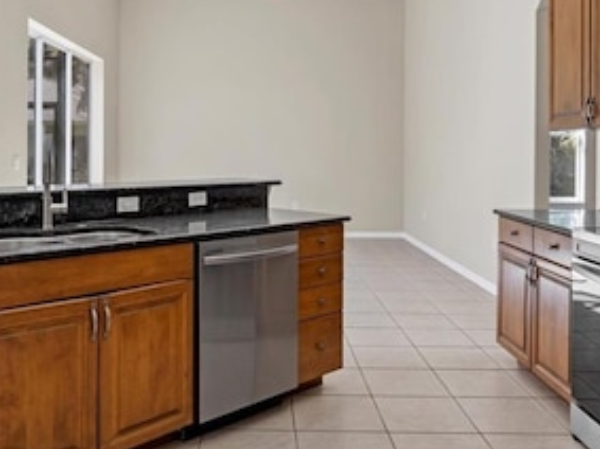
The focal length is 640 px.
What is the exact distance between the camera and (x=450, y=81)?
259 inches

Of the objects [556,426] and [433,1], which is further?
[433,1]

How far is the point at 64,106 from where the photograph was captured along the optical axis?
6.51 metres

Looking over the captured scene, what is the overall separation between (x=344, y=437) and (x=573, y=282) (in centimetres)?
121

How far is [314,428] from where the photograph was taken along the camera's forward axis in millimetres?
3006

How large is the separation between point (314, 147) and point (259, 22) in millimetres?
1806

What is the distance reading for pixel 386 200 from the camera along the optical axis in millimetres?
8572

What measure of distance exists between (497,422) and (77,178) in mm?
5684

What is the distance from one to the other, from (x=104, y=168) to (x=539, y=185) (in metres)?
5.15

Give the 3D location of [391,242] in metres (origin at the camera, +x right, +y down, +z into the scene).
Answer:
(1.13, 0.19, 8.28)

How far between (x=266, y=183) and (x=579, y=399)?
6.13 feet

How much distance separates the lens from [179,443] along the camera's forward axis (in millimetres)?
2788

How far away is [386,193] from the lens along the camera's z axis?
8.56 meters

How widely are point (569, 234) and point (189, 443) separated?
1.90m

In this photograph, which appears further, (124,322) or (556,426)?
(556,426)

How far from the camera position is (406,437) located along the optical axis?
295 centimetres

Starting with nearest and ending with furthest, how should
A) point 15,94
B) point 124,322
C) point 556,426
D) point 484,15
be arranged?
point 124,322 → point 556,426 → point 15,94 → point 484,15

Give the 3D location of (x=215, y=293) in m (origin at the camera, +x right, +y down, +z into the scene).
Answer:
(-0.37, 0.28, 2.75)

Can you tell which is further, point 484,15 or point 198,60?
point 198,60

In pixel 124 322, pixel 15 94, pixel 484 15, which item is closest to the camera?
pixel 124 322

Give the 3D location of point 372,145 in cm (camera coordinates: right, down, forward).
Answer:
(94, -108, 848)

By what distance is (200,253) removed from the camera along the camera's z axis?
8.79 ft

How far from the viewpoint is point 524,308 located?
3.53 m
